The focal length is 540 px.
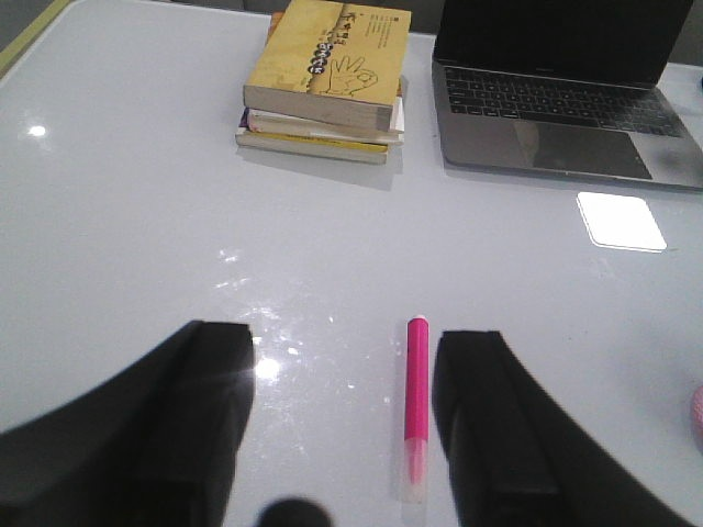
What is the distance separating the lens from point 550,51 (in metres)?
0.695

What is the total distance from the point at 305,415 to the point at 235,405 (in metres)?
0.280

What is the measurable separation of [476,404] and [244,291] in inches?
13.99

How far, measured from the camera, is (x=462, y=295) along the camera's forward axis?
44.7 cm

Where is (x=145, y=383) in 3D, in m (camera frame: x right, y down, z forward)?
(-0.033, 0.023, 0.086)

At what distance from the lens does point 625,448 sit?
0.371 meters

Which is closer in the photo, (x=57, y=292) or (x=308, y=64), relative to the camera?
(x=57, y=292)

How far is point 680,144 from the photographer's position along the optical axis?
627 mm

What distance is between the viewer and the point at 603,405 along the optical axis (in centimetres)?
39.1

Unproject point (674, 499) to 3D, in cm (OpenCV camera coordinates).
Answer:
(20.9, 16.8, 35.0)

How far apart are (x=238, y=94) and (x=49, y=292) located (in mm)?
309

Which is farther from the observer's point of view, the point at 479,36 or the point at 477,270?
the point at 479,36

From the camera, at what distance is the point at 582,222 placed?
1.729 ft

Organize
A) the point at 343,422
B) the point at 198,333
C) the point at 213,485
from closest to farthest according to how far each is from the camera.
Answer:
the point at 213,485 → the point at 198,333 → the point at 343,422

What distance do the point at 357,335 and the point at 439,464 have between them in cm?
10.8

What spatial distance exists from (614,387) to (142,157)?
1.500 feet

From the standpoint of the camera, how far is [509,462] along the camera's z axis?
0.250 feet

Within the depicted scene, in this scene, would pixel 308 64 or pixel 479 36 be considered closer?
pixel 308 64

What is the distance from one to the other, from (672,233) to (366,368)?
1.138 feet

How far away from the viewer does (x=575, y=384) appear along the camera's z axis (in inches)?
15.76

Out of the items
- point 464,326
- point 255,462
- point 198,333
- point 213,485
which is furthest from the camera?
point 464,326

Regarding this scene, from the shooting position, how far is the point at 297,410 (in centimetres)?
36.4

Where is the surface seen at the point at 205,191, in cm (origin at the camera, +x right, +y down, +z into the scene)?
(-13.6, -4.4, 50.2)
